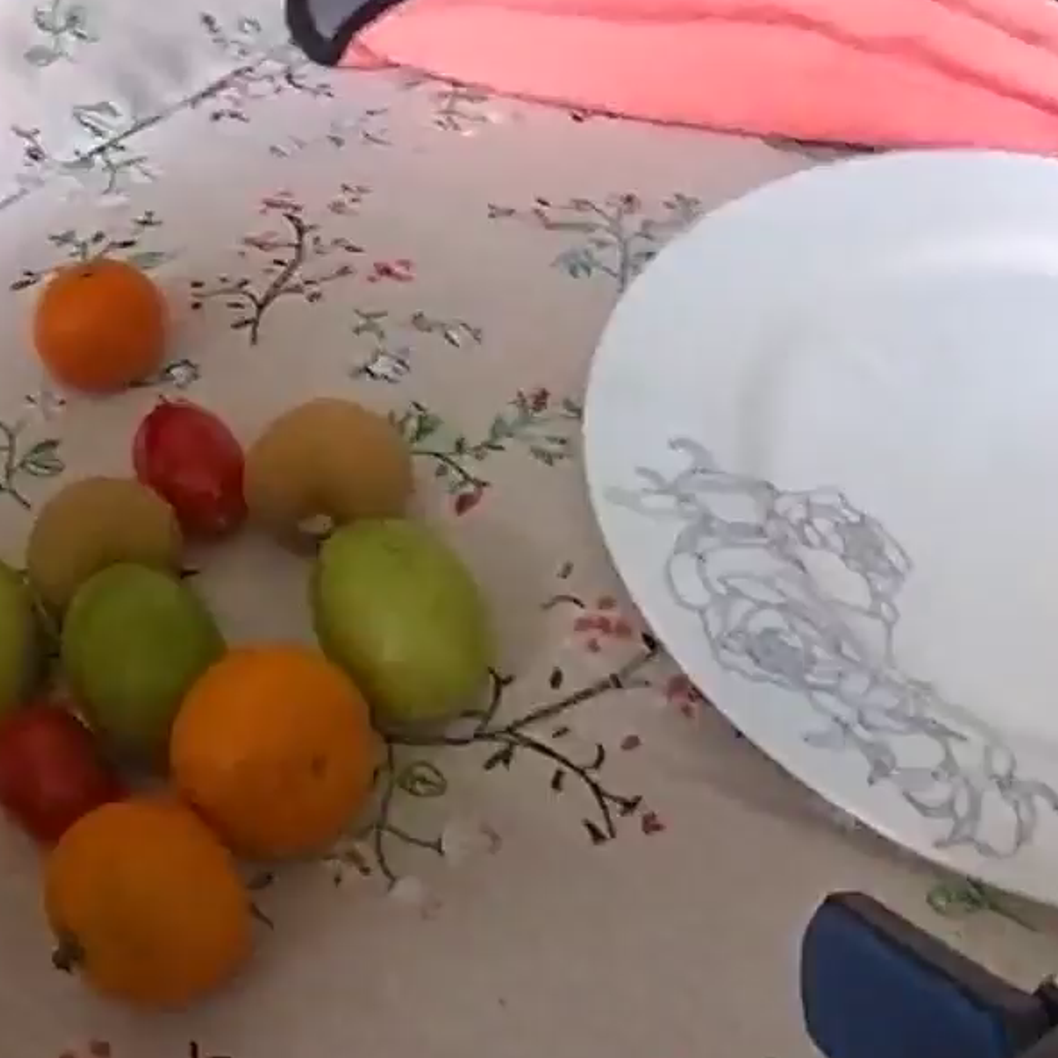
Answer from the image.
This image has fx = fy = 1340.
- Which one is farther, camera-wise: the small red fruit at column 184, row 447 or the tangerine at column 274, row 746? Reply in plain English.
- In terms of distance to the camera, between the small red fruit at column 184, row 447 and the tangerine at column 274, row 746 the larger belongs to the small red fruit.
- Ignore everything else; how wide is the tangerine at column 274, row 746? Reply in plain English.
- The true width of the tangerine at column 274, row 746 is 32 mm.
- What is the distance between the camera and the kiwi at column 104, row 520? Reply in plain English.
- The kiwi at column 104, row 520 sits 234 mm from the camera.
